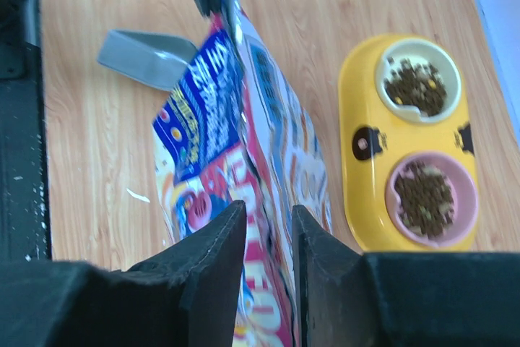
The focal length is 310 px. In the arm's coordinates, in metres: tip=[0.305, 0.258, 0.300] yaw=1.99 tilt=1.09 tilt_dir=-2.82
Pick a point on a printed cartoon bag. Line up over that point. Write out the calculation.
Printed cartoon bag: at (235, 155)
Spot straight below the gripper: (262, 213)
Offset right in the picture ≈ -0.015 m
Offset up in the picture ≈ 0.037 m
Picture right, in the arm's axes = (cos(yaw), sin(yaw)) = (cos(1.99), sin(1.99)) = (-0.407, 0.913)
Picture up, in the arm's axes = (-sin(yaw), cos(yaw)) = (-0.913, -0.407)
Move = offset right × picture right + offset up × picture up = -0.015 × (-0.407, 0.913) + 0.037 × (-0.913, -0.407) = (-0.028, -0.029) m
Goal = tip + move = (0.305, 0.258) + (-0.028, -0.029) = (0.277, 0.229) m
Length of the move = √((-0.028)² + (-0.029)²) = 0.040 m
Lined up to begin with (within 0.02 m)? 0.040 ≥ 0.02, so no
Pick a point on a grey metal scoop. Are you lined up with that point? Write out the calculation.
Grey metal scoop: at (149, 57)
Spot straight below the gripper: (262, 213)
Offset right in the picture ≈ -0.134 m
Offset up in the picture ≈ 0.235 m
Picture right, in the arm's axes = (cos(yaw), sin(yaw)) = (cos(1.99), sin(1.99)) = (-0.407, 0.913)
Picture up, in the arm's axes = (-sin(yaw), cos(yaw)) = (-0.913, -0.407)
Move = offset right × picture right + offset up × picture up = -0.134 × (-0.407, 0.913) + 0.235 × (-0.913, -0.407) = (-0.160, -0.218) m
Goal = tip + move = (0.305, 0.258) + (-0.160, -0.218) = (0.145, 0.040) m
Length of the move = √((-0.160)² + (-0.218)²) = 0.270 m
Lined up (within 0.02 m)? 0.270 ≥ 0.02, so no
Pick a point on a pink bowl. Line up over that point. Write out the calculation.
Pink bowl: at (464, 193)
Spot straight below the gripper: (262, 213)
Offset right in the picture ≈ 0.307 m
Offset up in the picture ≈ 0.043 m
Picture right, in the arm's axes = (cos(yaw), sin(yaw)) = (cos(1.99), sin(1.99)) = (-0.407, 0.913)
Picture up, in the arm's axes = (-sin(yaw), cos(yaw)) = (-0.913, -0.407)
Move = offset right × picture right + offset up × picture up = 0.307 × (-0.407, 0.913) + 0.043 × (-0.913, -0.407) = (-0.164, 0.263) m
Goal = tip + move = (0.305, 0.258) + (-0.164, 0.263) = (0.141, 0.521) m
Length of the move = √((-0.164)² + 0.263²) = 0.310 m
Lined up to begin with (within 0.02 m)? 0.310 ≥ 0.02, so no
